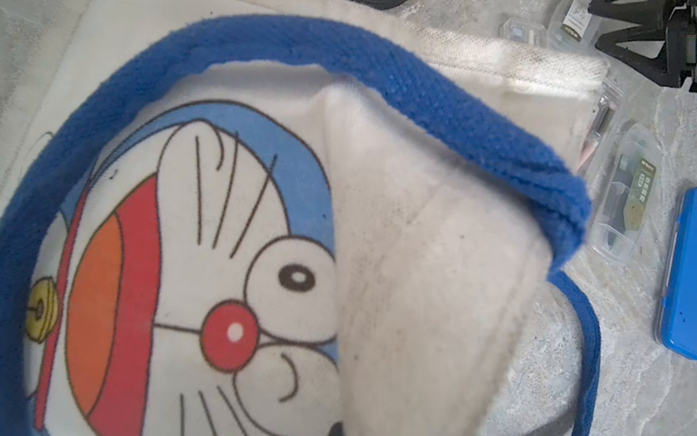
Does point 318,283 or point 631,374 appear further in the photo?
point 631,374

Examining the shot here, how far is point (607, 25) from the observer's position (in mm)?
424

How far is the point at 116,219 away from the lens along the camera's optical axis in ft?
0.47

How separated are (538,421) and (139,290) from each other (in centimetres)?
35.8

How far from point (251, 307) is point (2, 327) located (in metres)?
0.09

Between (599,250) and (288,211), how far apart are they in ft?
1.24

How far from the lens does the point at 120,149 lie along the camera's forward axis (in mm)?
151

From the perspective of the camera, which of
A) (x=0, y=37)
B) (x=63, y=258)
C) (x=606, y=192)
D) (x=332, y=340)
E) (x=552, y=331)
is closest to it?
(x=332, y=340)

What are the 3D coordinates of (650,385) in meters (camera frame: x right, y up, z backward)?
(0.284, -0.146, -0.404)

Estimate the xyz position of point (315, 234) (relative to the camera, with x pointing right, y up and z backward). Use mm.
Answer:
(-10, -5, -133)

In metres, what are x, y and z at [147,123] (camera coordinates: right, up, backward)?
(-0.072, 0.032, -0.150)

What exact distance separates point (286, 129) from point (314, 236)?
0.114ft

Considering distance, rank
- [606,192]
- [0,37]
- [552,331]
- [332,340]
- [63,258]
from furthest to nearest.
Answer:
[606,192] → [552,331] → [0,37] → [63,258] → [332,340]

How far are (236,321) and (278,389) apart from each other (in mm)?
23

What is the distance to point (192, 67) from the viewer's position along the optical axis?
0.484 ft

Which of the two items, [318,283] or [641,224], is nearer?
[318,283]

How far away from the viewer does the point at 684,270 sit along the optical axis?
0.41 m

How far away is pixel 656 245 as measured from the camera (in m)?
0.42

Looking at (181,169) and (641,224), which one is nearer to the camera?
(181,169)

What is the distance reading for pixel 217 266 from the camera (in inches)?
5.34

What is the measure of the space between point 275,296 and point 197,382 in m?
0.03

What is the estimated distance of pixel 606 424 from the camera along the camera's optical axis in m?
0.39

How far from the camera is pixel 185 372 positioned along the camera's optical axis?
13.2 centimetres
